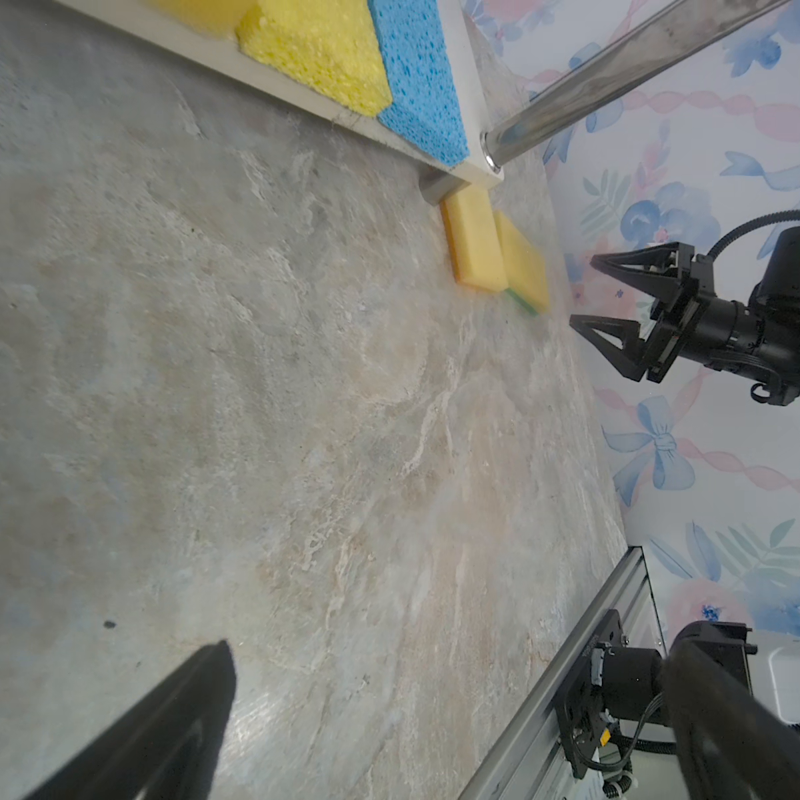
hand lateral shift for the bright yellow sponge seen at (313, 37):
Left: 5.2 centimeters.
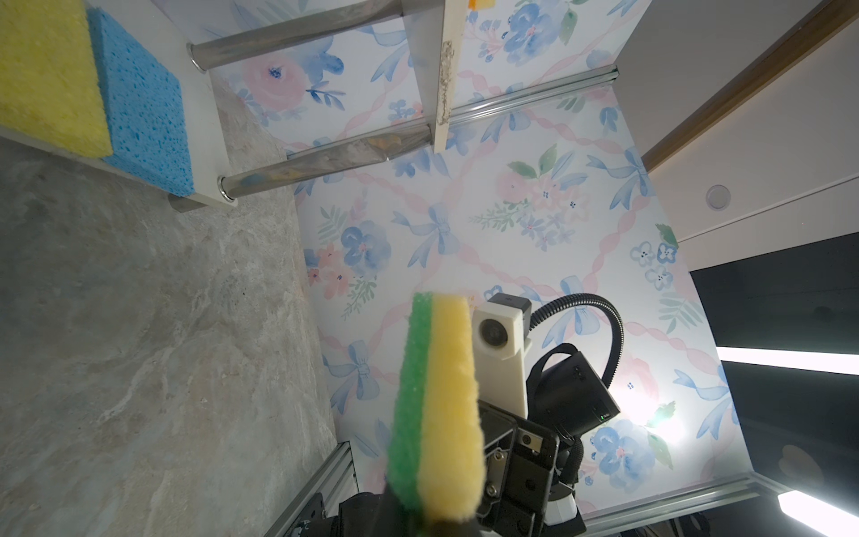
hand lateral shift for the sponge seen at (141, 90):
Left: 24.2 centimeters.
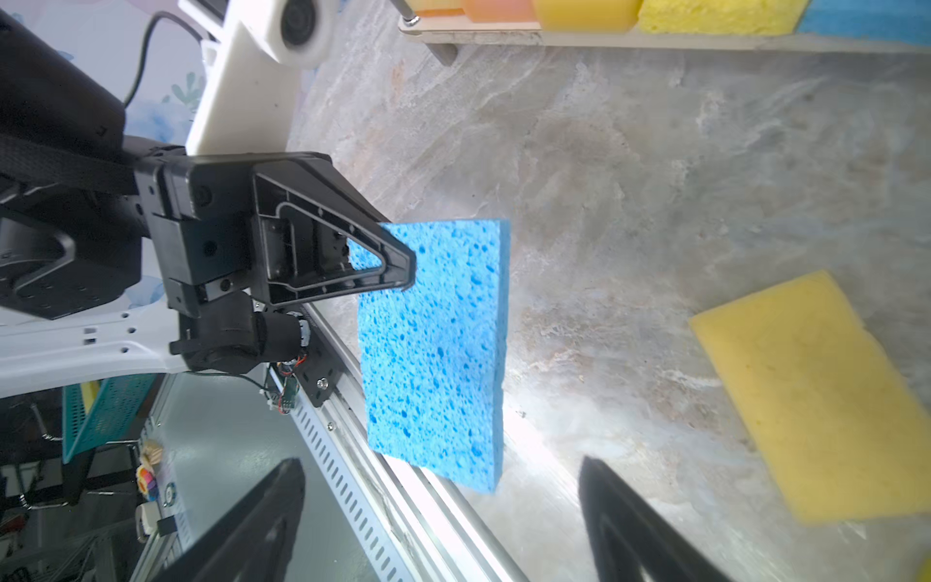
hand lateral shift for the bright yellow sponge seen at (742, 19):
Right: 16.4 centimeters.
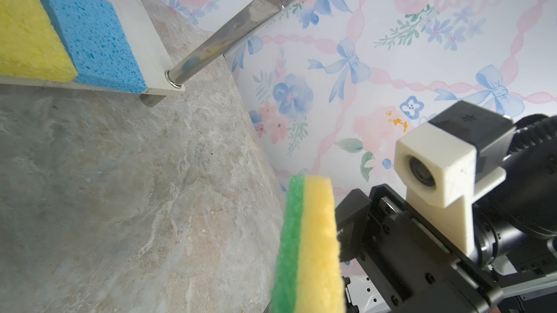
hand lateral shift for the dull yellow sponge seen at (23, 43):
Left: 23.1 centimeters.
